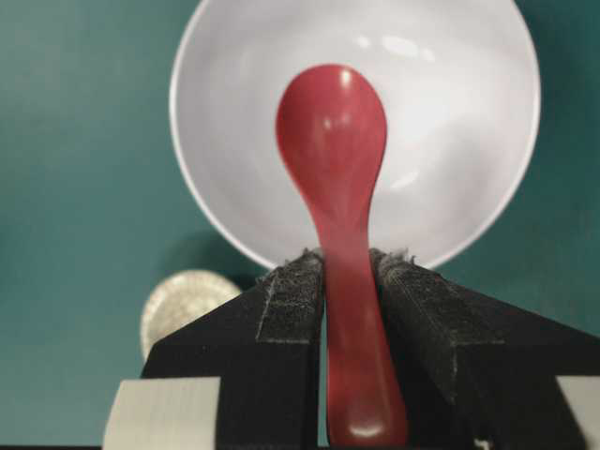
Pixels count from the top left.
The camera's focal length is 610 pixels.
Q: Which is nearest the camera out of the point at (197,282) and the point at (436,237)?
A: the point at (436,237)
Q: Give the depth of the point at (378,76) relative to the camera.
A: 303 mm
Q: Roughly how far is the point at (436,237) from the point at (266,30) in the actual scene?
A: 128 mm
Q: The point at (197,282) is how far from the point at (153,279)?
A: 43 mm
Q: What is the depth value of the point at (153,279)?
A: 341 mm
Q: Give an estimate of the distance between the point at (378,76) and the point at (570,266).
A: 137 mm
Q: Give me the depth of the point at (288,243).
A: 277 mm
